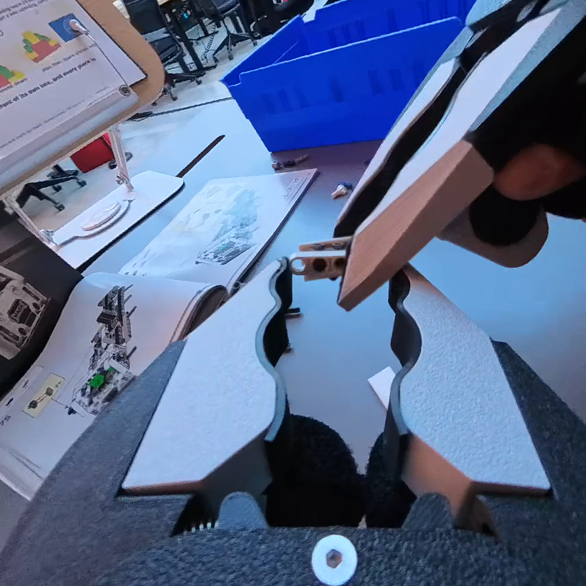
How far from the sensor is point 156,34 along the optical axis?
4742mm

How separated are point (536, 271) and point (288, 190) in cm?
27.8

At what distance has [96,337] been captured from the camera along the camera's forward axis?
1.164 feet

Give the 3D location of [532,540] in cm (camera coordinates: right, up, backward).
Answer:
(3.6, -3.7, -5.0)

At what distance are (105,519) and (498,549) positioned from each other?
0.193ft

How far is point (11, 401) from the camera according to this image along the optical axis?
0.366 m

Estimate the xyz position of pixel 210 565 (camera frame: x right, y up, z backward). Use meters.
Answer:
(-0.010, -0.036, -0.050)

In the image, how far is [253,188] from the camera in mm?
466

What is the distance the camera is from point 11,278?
1.233ft

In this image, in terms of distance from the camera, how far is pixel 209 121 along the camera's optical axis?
744mm

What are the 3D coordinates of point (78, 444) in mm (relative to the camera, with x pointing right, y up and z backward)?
(-38, -28, -74)

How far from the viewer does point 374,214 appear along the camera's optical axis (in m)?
0.121

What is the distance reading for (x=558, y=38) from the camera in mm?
82

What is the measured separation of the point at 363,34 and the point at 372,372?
51.2cm

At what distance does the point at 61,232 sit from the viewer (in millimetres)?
615
